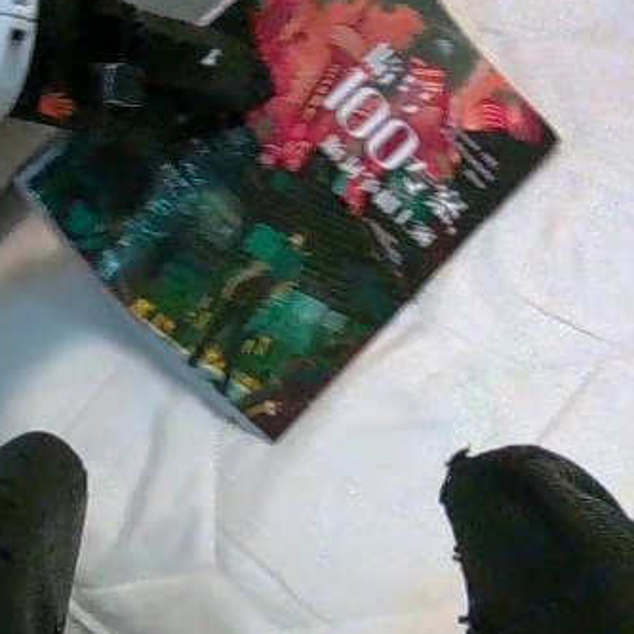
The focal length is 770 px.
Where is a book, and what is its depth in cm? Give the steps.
Location: (267, 242)
Endpoints: (136, 317), (465, 37)
Size in pixels = sqrt((465 - 136)^2 + (317 - 37)^2) = 432 px
Real size ≈ 18.4 cm
Depth = focal length * real size / size in pixels = 770 * 18.4 / 432 = 32.8 cm
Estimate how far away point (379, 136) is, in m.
0.317
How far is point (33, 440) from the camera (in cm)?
9.7
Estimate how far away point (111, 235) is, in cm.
31.8
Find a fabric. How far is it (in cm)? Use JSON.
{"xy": [625, 324], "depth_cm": 27.9}
